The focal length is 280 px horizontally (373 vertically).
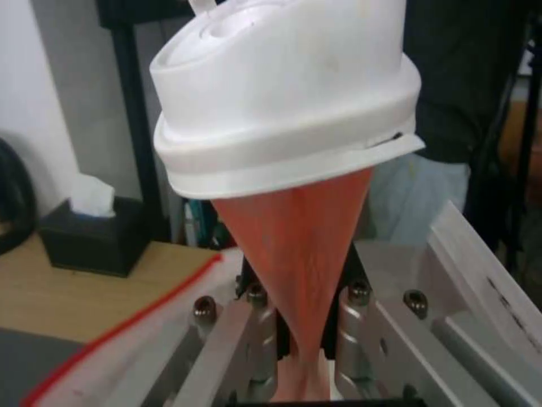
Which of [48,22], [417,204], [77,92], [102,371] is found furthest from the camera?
[417,204]

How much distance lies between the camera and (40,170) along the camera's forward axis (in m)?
0.731

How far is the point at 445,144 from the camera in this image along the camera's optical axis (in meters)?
0.746

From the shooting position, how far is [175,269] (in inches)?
26.72

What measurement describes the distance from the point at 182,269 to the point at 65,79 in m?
0.433

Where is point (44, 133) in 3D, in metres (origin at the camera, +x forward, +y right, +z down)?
(0.678, -0.567, -0.135)

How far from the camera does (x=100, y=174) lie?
760mm

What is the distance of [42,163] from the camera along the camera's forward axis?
0.720m

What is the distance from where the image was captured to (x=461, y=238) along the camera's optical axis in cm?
22.0

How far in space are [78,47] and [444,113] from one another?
3.059 feet

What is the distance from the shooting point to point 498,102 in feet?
2.569

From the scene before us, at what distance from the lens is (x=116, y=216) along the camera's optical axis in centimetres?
65.4

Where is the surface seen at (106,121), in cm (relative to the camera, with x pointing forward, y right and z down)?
(75.6, -45.8, -17.6)

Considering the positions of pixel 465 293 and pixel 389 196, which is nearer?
pixel 465 293

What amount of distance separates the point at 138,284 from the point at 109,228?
0.117m

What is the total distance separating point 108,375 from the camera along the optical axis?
0.643 feet

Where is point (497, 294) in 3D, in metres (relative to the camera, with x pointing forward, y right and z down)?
(0.184, 0.153, 0.045)

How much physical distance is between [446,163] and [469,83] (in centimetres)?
16.3

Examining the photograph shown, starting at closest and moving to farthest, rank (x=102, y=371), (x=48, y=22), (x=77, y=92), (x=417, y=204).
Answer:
(x=102, y=371), (x=48, y=22), (x=77, y=92), (x=417, y=204)

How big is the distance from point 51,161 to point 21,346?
1.171 feet

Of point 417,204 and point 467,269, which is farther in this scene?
point 417,204

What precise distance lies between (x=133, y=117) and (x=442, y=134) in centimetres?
84.1

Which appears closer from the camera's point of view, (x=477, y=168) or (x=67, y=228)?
(x=67, y=228)
